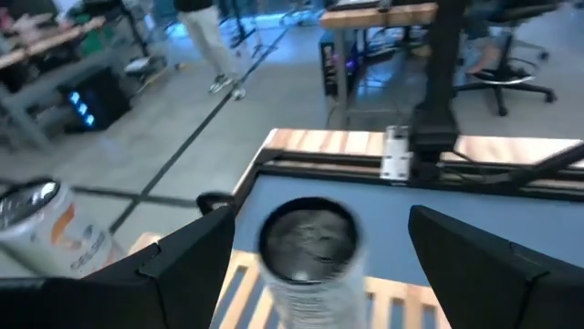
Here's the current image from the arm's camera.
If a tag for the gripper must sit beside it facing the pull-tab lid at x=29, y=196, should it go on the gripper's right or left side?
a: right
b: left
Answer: b
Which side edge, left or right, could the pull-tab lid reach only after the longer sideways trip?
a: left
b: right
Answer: b
